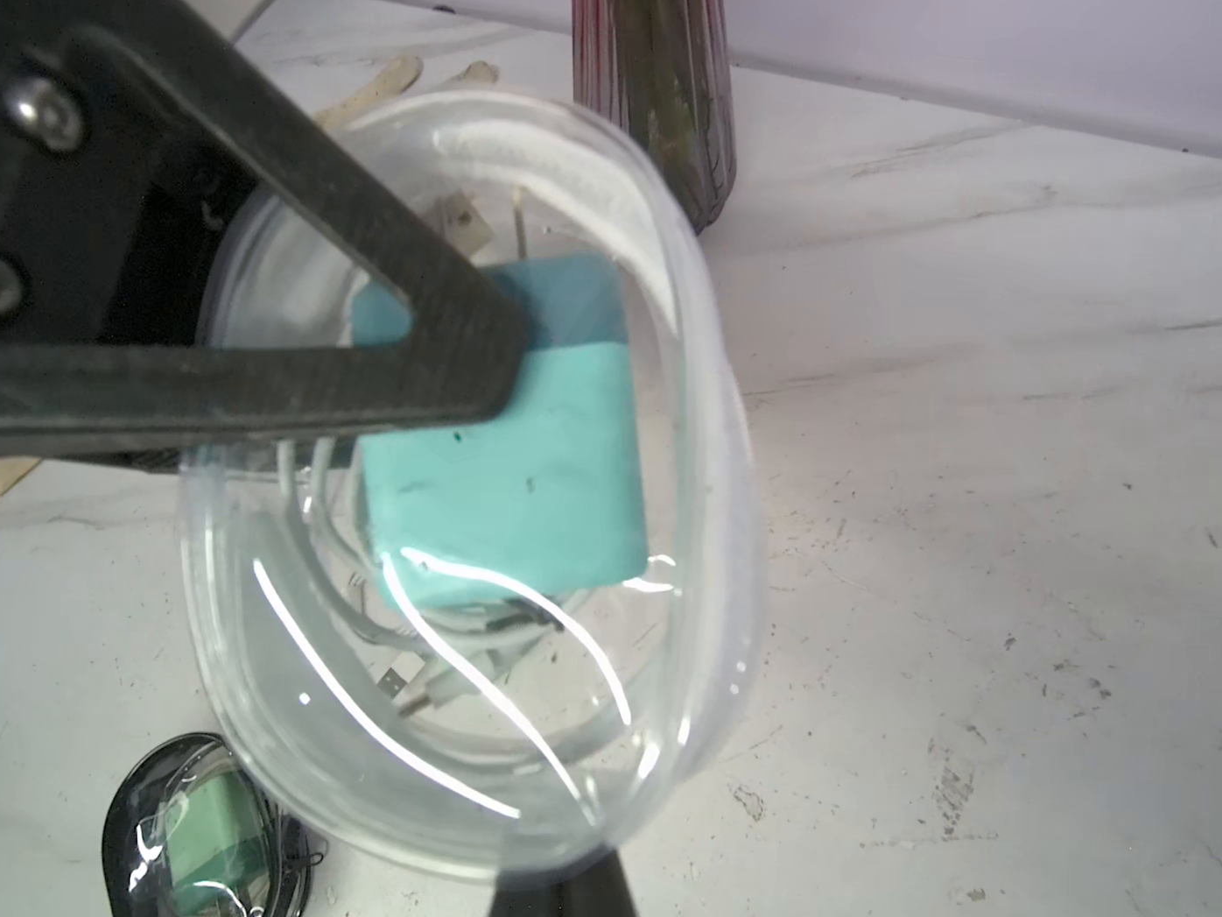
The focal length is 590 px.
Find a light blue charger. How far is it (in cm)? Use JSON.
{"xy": [515, 494], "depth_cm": 8.4}
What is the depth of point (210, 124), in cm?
7.4
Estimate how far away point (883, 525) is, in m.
0.302
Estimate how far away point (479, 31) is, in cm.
52.6
